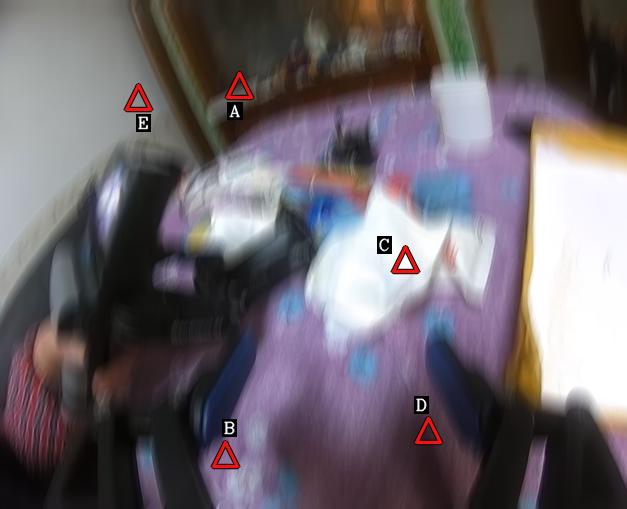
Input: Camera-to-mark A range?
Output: It's roughly 1.477 m from the lens.
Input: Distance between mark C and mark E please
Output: 1.997 m
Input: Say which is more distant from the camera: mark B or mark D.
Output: Mark B.
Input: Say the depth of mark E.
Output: Maybe 1.393 m.
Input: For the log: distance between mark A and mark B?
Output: About 1.798 m, straight-line.
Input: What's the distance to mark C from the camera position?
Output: The depth is 0.167 m.
